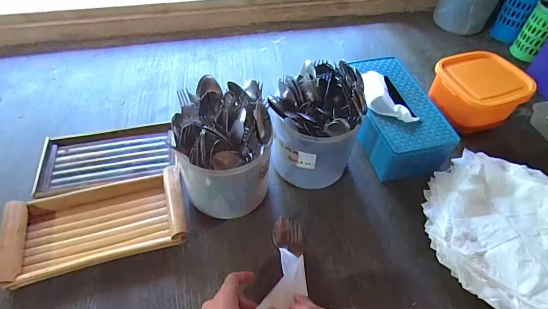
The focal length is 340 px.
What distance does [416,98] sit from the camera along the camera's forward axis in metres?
0.610

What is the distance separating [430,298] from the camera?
0.473 metres

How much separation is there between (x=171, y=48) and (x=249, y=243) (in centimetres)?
53.1

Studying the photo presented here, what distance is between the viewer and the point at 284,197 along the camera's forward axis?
0.565 metres

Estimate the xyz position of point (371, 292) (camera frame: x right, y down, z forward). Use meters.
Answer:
(0.137, 0.195, 0.478)

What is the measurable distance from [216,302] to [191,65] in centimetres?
54.7

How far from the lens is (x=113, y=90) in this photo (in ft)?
2.350

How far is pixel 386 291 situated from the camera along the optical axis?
477mm

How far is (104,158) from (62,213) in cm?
12.3

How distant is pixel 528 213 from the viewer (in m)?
0.519

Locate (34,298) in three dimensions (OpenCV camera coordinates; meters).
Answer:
(-0.321, 0.193, 0.455)

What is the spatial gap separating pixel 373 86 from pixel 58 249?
0.562 meters

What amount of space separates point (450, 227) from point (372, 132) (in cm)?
19.9

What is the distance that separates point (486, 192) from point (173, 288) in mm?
497

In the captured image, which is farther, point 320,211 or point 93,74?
point 93,74

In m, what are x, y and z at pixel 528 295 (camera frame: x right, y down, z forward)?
(0.328, 0.181, 0.436)

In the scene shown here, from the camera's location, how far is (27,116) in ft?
2.201

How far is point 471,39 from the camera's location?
891 mm

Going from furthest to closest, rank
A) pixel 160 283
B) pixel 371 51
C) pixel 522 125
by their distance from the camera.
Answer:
1. pixel 371 51
2. pixel 522 125
3. pixel 160 283

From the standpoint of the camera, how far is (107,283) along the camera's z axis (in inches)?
18.61

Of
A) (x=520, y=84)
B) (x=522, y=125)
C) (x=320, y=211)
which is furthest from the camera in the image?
(x=522, y=125)

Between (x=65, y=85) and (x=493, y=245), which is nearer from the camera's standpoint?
(x=493, y=245)
